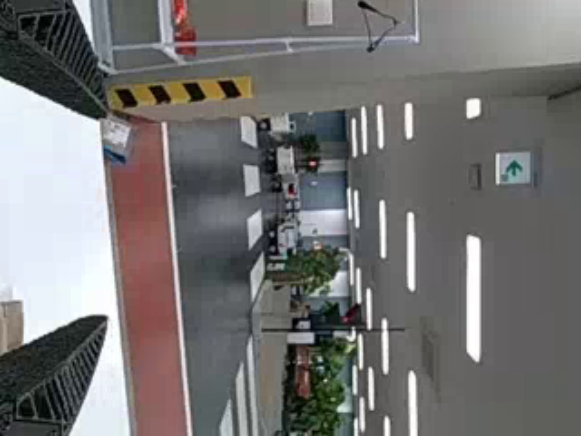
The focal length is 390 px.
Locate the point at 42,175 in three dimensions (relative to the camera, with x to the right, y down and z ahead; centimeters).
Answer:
(-25.2, -4.3, 38.0)

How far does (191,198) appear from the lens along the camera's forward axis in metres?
3.664

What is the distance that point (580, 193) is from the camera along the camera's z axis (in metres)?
2.465

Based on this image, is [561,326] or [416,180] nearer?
[561,326]

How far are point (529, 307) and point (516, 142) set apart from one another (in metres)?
1.271

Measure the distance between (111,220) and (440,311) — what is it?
14.407 feet

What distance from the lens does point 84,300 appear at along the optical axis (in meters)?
0.443

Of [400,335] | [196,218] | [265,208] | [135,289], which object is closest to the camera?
[135,289]

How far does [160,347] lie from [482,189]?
3167 millimetres

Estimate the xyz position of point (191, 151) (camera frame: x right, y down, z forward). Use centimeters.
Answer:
(-95.4, -63.6, 371.4)

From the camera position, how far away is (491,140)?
11.745 ft

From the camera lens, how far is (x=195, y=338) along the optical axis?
359.8 centimetres

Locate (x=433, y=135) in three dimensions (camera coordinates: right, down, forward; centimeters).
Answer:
(183.3, -107.2, 521.5)

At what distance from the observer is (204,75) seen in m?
1.989

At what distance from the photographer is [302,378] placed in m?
10.753

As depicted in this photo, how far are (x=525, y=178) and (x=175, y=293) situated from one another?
8.993 feet

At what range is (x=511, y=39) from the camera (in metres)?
1.898

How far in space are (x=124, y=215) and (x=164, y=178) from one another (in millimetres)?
726

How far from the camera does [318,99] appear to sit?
7.626ft

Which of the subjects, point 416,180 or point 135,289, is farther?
point 416,180

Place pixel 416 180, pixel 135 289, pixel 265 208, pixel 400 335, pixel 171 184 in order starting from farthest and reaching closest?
pixel 265 208, pixel 400 335, pixel 416 180, pixel 171 184, pixel 135 289

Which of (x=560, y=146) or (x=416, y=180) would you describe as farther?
(x=416, y=180)

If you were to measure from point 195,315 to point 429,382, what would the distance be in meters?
3.846
